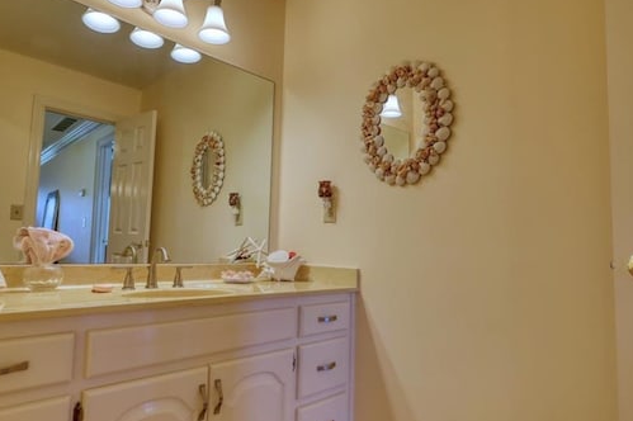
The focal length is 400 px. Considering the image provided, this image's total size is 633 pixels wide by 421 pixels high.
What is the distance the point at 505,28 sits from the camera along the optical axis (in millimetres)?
1567

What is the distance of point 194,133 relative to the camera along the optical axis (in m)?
2.05

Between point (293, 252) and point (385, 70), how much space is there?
1016mm

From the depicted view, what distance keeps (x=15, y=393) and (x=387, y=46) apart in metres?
1.91

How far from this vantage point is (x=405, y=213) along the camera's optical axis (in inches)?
69.8

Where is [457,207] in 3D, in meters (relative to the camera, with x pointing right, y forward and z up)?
(0.55, 1.63, 0.01)

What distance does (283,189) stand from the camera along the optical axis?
2326 mm

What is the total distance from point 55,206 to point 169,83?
0.79 m

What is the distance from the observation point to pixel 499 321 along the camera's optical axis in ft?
4.90

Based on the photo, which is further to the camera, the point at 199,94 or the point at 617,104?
the point at 199,94

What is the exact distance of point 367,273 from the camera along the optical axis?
6.19 ft

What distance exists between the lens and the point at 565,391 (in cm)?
135

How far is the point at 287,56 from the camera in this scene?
242 cm

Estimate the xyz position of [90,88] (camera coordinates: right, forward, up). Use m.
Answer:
(-0.98, 1.65, 0.53)

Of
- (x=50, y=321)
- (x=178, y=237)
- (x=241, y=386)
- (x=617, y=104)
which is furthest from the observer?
(x=178, y=237)

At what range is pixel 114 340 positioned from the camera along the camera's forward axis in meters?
1.09

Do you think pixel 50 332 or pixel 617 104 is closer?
pixel 50 332

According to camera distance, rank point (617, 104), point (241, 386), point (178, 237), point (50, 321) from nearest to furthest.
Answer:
point (50, 321) < point (617, 104) < point (241, 386) < point (178, 237)

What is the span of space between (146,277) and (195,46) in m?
1.17

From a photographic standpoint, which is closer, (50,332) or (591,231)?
(50,332)

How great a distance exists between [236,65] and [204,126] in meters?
0.39

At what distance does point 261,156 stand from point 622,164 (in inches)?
64.1

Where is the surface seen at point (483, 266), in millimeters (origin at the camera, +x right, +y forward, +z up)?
(616, 1543, -210)
